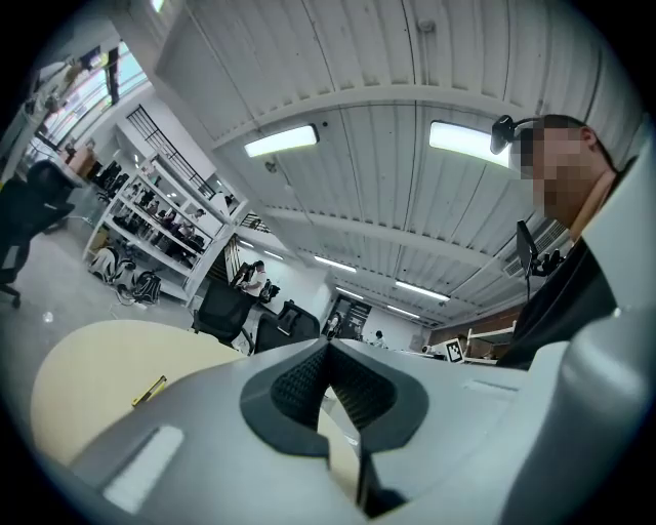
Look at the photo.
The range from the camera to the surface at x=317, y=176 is 2.21m.
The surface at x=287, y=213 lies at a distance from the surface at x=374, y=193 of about 2.11m.
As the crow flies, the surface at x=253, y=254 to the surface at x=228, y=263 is 1.19m.
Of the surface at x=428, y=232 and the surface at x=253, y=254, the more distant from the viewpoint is the surface at x=253, y=254.
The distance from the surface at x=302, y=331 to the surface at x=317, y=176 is 2.18m.
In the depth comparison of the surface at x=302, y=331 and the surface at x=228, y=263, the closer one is the surface at x=302, y=331.
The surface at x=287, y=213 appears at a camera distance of 3.40m.
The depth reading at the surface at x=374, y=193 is 1.99m.
